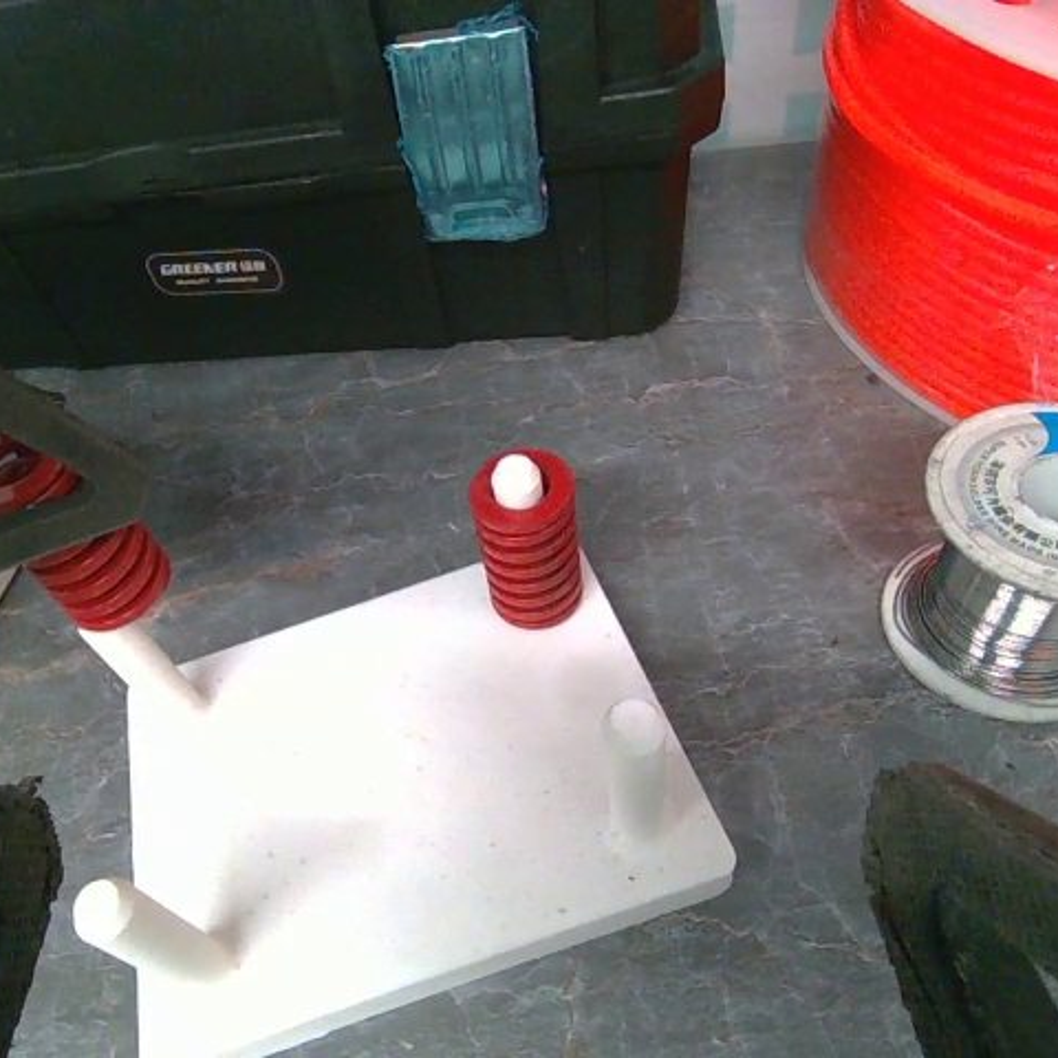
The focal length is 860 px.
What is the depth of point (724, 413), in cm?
32.7
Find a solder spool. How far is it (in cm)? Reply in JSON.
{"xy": [1026, 563], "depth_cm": 19.9}
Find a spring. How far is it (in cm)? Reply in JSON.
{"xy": [93, 563], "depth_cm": 20.1}
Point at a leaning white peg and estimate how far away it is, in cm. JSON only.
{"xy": [159, 662], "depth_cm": 24.8}
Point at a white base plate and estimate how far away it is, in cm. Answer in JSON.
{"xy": [391, 816], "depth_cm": 23.9}
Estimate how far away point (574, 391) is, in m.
0.350
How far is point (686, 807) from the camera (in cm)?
22.5
